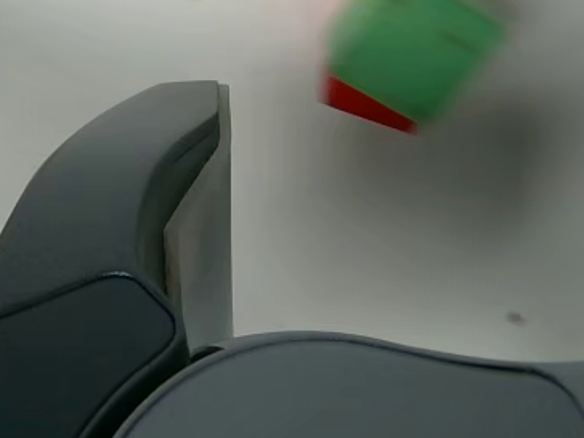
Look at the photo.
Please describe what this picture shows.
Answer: A dark grey gripper finger and body fill the left and bottom of the view, with a blurry green block with some red below it on a pale surface with a small dark spot.
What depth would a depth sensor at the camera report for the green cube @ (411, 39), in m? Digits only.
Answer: 0.220
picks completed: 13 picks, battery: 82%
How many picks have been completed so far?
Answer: 13 picks have been completed.
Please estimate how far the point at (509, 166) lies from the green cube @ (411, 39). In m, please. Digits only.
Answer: 0.104
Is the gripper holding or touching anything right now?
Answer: No, the visible finger has nothing against it.
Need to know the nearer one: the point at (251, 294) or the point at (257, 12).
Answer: point at (257, 12)
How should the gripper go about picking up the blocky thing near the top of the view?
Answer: Line the jaws up with two opposite sides and close them gently so it doesn't slip or get knocked away.
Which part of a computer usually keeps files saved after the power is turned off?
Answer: The storage drive
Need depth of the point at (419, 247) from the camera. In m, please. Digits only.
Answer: 0.328
